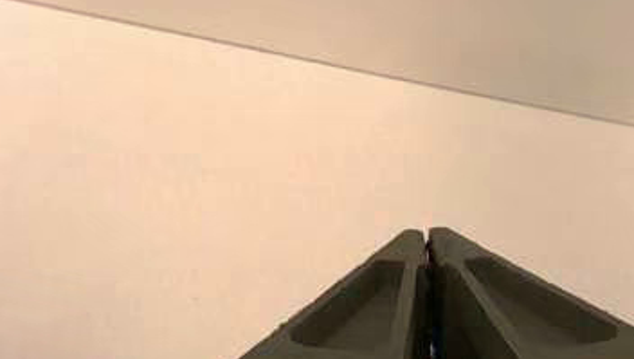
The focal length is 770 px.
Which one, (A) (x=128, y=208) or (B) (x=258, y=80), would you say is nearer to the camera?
(A) (x=128, y=208)

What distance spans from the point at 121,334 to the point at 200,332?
0.168 ft

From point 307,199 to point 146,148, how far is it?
138 mm

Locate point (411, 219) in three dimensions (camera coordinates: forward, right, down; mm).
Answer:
(576, 72, 29)

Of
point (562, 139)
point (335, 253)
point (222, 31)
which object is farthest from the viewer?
point (222, 31)

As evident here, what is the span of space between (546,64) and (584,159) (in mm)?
85

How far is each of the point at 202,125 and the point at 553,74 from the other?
0.968ft

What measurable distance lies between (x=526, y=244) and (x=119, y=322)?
29.0cm

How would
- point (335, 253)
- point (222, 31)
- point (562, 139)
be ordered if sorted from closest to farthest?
point (335, 253)
point (562, 139)
point (222, 31)

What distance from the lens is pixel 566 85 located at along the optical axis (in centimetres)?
62.9

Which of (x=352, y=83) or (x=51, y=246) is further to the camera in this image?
(x=352, y=83)

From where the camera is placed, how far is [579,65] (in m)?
0.61

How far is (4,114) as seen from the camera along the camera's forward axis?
64.9cm

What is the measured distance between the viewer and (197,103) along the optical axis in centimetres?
65.6

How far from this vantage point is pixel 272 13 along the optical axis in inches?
26.27

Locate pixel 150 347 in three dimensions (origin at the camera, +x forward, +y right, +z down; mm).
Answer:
(515, -106, 108)

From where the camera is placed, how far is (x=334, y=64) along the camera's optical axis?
686 mm

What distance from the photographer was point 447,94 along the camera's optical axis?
660 mm

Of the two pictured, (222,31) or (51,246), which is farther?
(222,31)

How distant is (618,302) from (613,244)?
4.9cm

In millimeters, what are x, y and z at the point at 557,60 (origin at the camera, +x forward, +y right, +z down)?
(614, 199, -98)

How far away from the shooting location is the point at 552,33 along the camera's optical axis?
59.7 cm

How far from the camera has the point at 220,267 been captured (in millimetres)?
552
